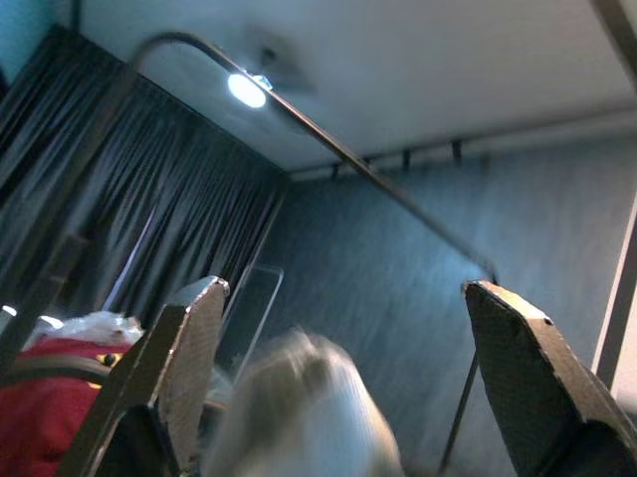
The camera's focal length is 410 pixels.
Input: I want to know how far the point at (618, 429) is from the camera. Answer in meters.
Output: 0.064 m
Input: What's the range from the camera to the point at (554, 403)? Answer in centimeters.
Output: 7.1 cm
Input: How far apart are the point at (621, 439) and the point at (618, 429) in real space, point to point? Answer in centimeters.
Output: 0.3 cm
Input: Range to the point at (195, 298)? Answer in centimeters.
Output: 8.8 cm
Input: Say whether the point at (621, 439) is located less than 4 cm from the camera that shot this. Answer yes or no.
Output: no
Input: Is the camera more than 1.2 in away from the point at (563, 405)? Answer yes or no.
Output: yes
